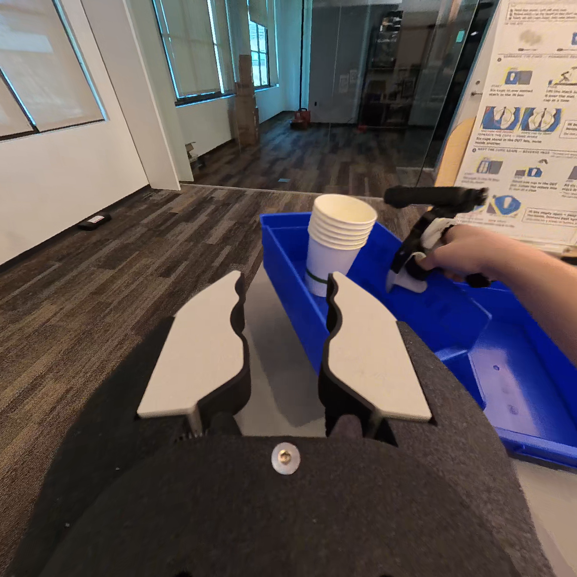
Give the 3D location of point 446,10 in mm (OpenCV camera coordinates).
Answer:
(2516, -4431, 3856)

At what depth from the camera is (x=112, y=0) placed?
2028 millimetres

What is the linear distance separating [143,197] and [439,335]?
11.102 ft

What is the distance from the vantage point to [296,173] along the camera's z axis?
11.697ft

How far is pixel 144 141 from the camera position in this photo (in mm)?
2738

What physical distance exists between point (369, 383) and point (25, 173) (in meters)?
2.889

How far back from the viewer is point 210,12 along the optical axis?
3914 millimetres

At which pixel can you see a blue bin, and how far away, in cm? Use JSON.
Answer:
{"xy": [290, 299], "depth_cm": 34.3}

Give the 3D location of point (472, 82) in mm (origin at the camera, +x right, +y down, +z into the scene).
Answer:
(2193, -2458, 2884)

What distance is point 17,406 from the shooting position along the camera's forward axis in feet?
3.563

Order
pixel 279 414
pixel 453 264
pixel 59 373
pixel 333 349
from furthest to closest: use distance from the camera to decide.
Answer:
pixel 59 373, pixel 279 414, pixel 453 264, pixel 333 349

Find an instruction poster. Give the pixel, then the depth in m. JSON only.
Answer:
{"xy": [530, 125], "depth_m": 0.442}

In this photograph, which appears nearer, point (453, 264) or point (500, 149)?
point (453, 264)

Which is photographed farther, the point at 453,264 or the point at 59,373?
the point at 59,373

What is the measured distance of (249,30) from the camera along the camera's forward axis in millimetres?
4991

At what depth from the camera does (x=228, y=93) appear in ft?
15.312

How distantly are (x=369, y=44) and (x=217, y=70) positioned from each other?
10.056ft

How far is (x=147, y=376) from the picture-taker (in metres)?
0.069

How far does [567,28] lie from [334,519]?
2.535 ft
